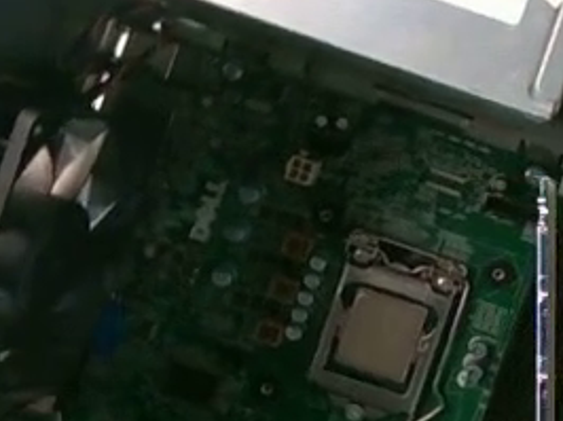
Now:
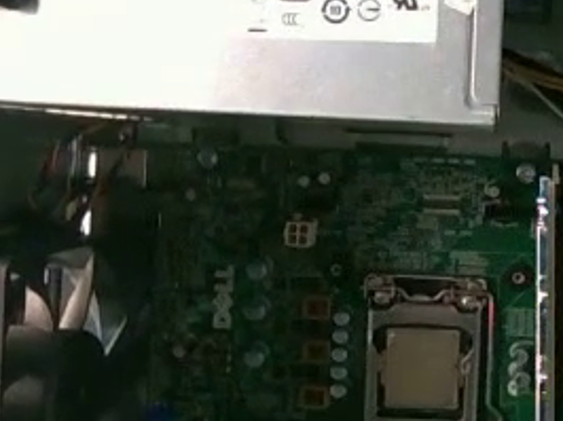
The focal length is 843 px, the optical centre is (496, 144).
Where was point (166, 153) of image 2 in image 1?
[193, 54]
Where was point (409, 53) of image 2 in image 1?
[487, 28]
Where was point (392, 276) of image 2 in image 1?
[378, 237]
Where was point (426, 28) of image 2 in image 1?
[511, 8]
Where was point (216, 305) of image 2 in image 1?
[199, 216]
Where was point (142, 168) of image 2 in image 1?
[169, 62]
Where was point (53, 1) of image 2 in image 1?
out of view
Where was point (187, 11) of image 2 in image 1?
out of view
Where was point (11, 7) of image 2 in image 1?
out of view
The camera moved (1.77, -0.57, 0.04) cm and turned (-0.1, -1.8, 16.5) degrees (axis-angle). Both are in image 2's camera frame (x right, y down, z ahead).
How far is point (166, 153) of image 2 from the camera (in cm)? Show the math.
In image 1: (193, 54)
Lens distortion: small
Corrected for the turn = (193, 54) rotated by (0.1, 1.8, -16.5) degrees = (209, 139)
Disparity in x = 209 - 166 = 43 px
Pixels from centre = 209 - 496 = -287 px
Depth = (focal length * move right - pixels from centre * move ahead) / disparity = (843 * 1.77 - (-287) * 0.04) / 43 = (1492.11 - (-11.48)) / 43 = 1503.59 / 43 = 35.0 cm
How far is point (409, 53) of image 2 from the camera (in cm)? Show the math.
In image 1: (487, 28)
Lens distortion: small
Corrected for the turn = (487, 28) rotated by (0.1, 1.8, -16.5) degrees = (480, 30)
Disparity in x = 480 - 409 = 71 px
Pixels from centre = 480 - 496 = -16 px
Depth = (focal length * move right - pixels from centre * move ahead) / disparity = (843 * 1.77 - (-16) * 0.04) / 71 = (1492.11 - (-0.64)) / 71 = 1492.75 / 71 = 21.0 cm
